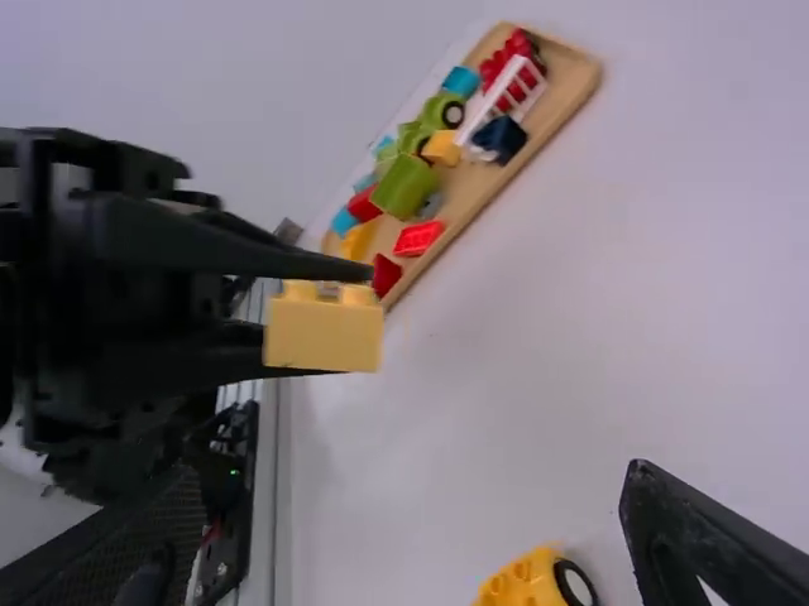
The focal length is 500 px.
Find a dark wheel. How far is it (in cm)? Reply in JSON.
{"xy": [577, 587], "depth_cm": 23.9}
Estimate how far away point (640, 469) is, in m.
0.088
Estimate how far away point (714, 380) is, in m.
0.238
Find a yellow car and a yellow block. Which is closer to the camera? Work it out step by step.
Yellow car: at (540, 580), depth ≈ 23.0 cm
Yellow block: at (439, 150), depth ≈ 53.0 cm
Compare the depths: 23.0 < 53.0
Closer: yellow car
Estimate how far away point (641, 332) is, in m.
0.280
